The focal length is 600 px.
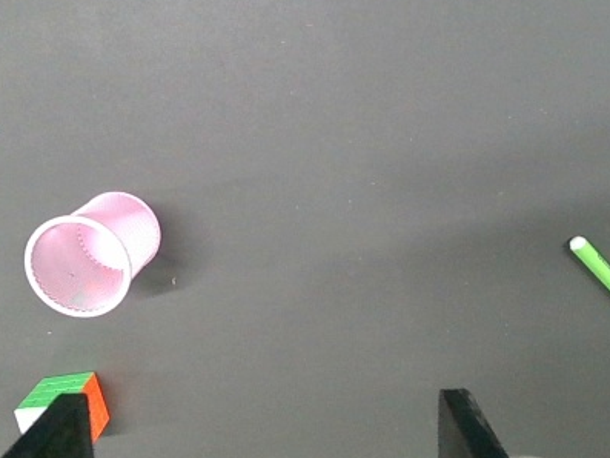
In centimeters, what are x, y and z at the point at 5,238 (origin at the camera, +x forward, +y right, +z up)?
(59.5, -30.1, -1.0)

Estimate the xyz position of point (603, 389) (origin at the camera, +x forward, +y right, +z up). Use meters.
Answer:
(0.603, 0.300, -0.161)

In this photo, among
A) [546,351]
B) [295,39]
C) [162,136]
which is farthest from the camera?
[546,351]

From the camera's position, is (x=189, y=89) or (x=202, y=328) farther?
(x=202, y=328)

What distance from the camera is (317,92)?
1.739 feet

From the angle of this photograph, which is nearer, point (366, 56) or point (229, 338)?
point (366, 56)

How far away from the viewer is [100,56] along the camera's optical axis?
532mm

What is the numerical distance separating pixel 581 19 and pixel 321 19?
0.220m

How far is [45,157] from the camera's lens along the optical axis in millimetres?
565

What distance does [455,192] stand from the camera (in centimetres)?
55.0

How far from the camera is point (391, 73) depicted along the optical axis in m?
0.520

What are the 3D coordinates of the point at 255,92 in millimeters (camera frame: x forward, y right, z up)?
(534, -45, 123)

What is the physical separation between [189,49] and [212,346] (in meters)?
0.296

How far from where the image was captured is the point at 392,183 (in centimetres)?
55.2

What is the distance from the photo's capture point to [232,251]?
1.915 feet

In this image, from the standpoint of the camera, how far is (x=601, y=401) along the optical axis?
0.607m

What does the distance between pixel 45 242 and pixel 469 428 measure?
456 mm

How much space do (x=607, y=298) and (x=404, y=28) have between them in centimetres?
32.2

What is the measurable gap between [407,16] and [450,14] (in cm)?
3.7

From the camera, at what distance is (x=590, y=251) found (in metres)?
0.547

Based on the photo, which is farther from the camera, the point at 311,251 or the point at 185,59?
the point at 311,251

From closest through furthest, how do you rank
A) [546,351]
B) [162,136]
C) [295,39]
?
[295,39] → [162,136] → [546,351]

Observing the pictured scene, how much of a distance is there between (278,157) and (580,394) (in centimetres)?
38.6
